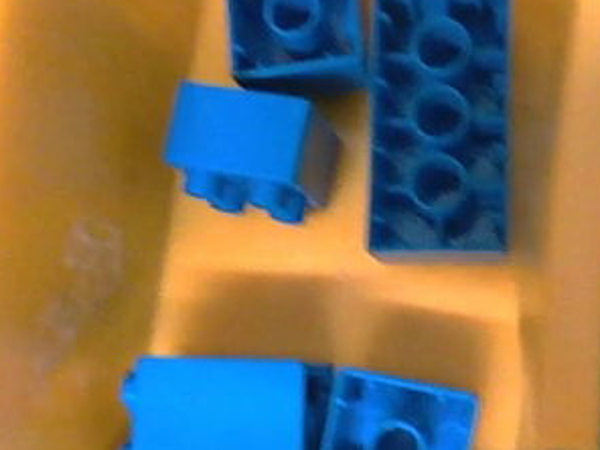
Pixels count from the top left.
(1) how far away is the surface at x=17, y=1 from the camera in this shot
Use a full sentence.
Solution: Relative to the camera, the surface at x=17, y=1 sits at a depth of 157 mm.
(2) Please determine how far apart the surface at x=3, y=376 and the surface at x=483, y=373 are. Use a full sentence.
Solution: The surface at x=3, y=376 and the surface at x=483, y=373 sit about 106 mm from each other.
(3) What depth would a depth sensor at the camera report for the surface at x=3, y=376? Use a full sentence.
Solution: The scene depth at the surface at x=3, y=376 is 158 mm.
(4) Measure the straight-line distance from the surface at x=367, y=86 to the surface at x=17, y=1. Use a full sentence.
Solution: A string stretched from the surface at x=367, y=86 to the surface at x=17, y=1 would measure 81 mm.
